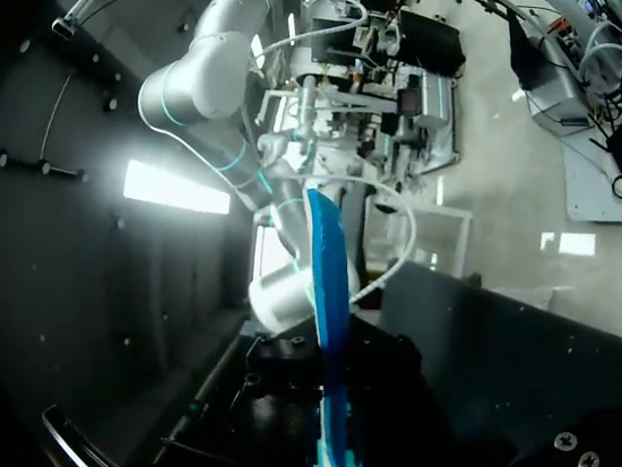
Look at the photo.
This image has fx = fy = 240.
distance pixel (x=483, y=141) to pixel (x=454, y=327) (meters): 1.37
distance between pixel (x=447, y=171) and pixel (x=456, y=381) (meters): 1.73
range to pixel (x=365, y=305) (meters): 1.42
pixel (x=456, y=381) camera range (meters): 0.25
